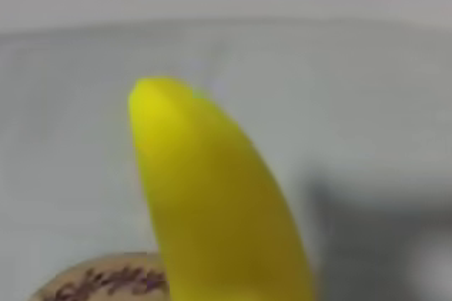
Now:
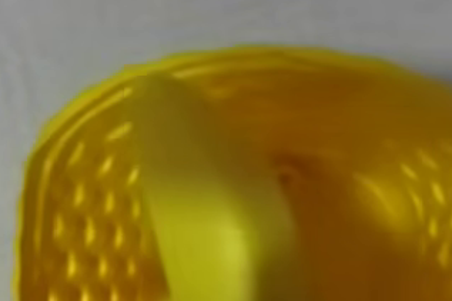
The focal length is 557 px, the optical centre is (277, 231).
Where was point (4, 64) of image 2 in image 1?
out of view
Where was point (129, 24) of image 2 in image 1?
out of view
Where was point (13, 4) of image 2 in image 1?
out of view
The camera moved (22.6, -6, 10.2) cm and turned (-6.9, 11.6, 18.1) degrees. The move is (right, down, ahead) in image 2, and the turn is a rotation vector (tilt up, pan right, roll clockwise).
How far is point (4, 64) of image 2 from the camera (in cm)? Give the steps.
In image 1: out of view, so can't triangulate
Depth: about 30.2 cm
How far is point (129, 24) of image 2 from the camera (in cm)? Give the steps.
In image 1: out of view, so can't triangulate
Depth: about 29.7 cm
